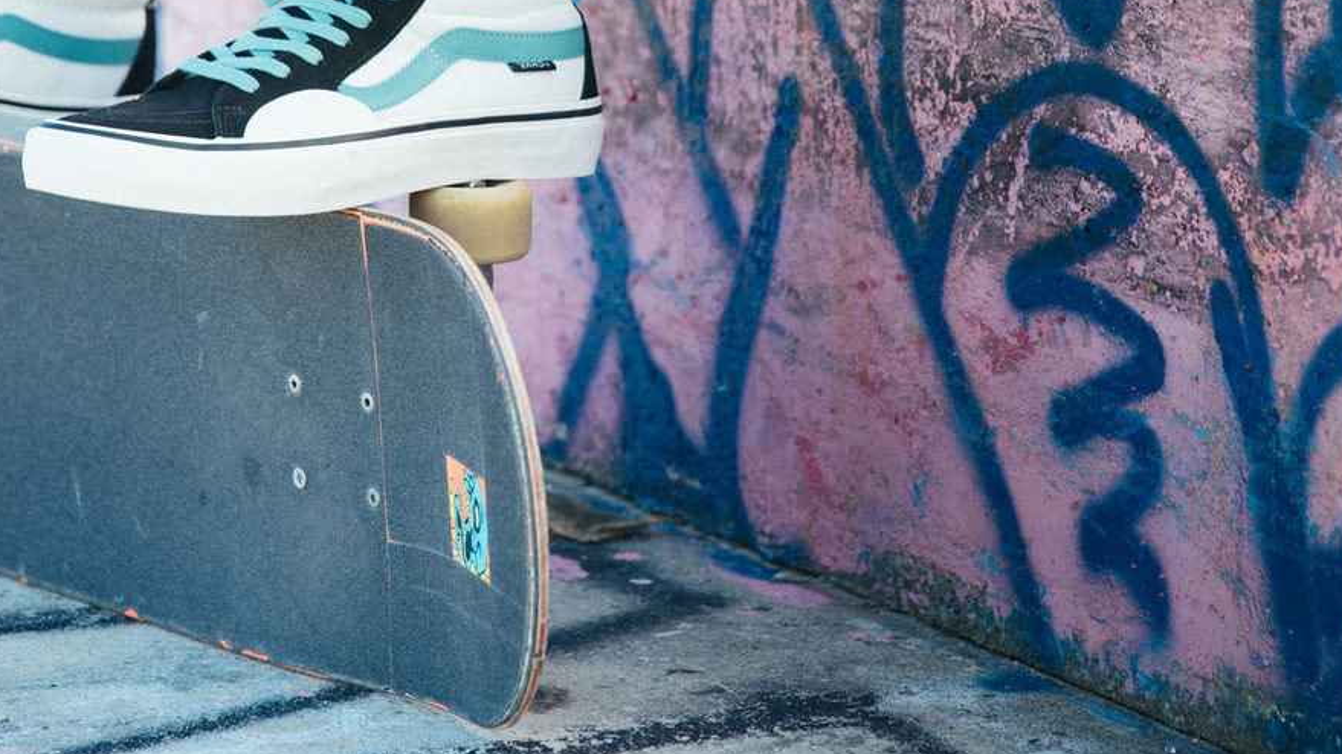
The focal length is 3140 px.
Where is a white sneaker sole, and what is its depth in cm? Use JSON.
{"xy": [303, 165], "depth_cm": 135.7}
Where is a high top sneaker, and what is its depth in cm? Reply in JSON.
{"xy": [362, 72], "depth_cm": 138.5}
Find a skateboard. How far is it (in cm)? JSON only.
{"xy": [92, 396], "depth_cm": 154.1}
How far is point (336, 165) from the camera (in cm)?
136.7
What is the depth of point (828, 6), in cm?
156.5
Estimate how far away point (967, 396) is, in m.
1.501
